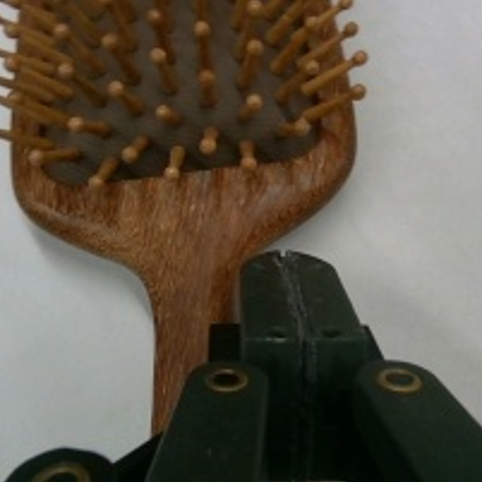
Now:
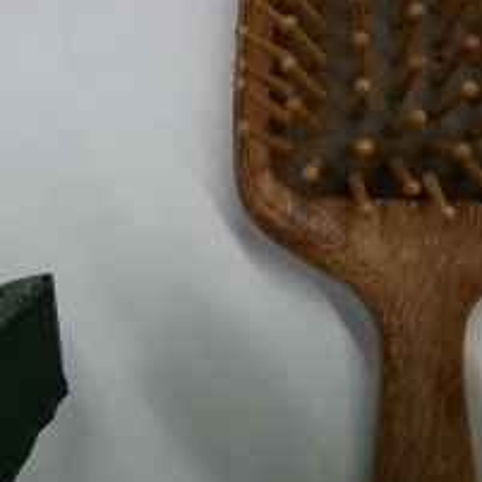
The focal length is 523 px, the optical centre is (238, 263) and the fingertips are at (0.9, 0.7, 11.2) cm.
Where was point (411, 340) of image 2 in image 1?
[173, 304]
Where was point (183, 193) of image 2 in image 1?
out of view
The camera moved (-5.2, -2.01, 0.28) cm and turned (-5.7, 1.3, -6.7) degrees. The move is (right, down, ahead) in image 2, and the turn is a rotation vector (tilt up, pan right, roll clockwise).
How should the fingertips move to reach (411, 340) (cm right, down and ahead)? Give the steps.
Same point in image 1: (173, 304)
Lens distortion: small
Without the rotation = (173, 304) rotated by (5.7, -1.3, 6.7) degrees = (160, 243)
Disparity in x = 160 − 411 = -251 px
Pixels from centre = 160 − 238 = -78 px
Depth = (focal length × move right − pixels from centre × move ahead) / disparity = (523 × (-5.2) − (-78) × 0.28) / (-251) = (-2719.6 − (-21.84)) / (-251) = -2697.76 / (-251) = 10.7 cm
Right of the camera = (x − centre x) × depth / focal length = (411 − 238) × 10.7 / 523 = 3.5 cm
Down from the camera = (y − centre y) × depth / focal length = (340 − 263) × 10.7 / 523 = 1.6 cm
Offset = (right, down, depth) − fingertips = (3.5, 1.6, 10.7) − (0.9, 0.7, 11.2) = (2.6, 0.9, -0.5) cm
Would the fingertips close on that exact spot? maybe
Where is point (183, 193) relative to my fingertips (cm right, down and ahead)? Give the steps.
Same point in image 1: out of view, so can't triangulate
Depth by eye ≈ 13.0 cm
Right of the camera = (x − centre x) × depth / focal length = (183 − 238) × 13.0 / 523 = -1.4 cm
Down from the camera = (y − centre y) × depth / focal length = (193 − 263) × 13.0 / 523 = -1.7 cm
Offset = (right, down, depth) − fingertips = (-1.4, -1.7, 13.0) − (0.9, 0.7, 11.2) = (-2.3, -2.4, 1.8) cm
Would the fingertips close on that exact spot? no
